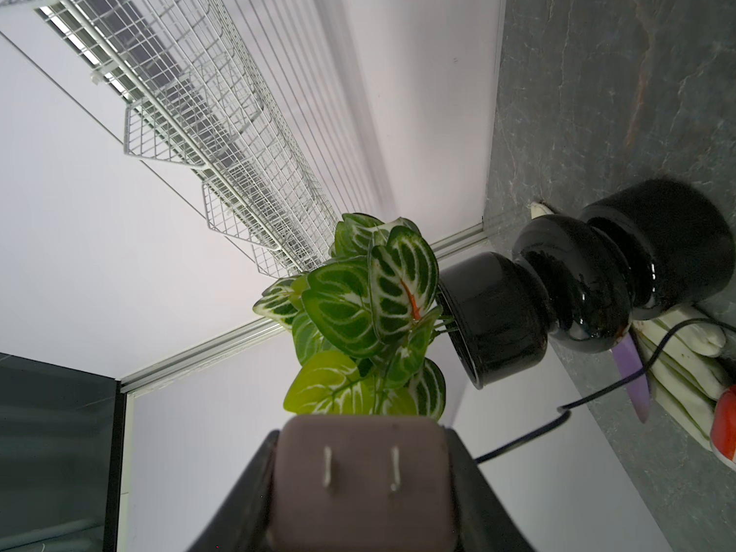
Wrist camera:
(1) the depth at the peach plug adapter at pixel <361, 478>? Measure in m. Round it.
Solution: approx. 0.07 metres
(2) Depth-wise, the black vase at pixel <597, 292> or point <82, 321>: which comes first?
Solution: the black vase at pixel <597, 292>
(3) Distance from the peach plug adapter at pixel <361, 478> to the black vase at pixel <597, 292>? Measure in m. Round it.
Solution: approx. 0.21 metres
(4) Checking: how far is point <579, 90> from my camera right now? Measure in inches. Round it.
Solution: approx. 11 inches
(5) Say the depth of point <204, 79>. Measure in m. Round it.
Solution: approx. 0.33 metres
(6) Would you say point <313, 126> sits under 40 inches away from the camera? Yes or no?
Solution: yes
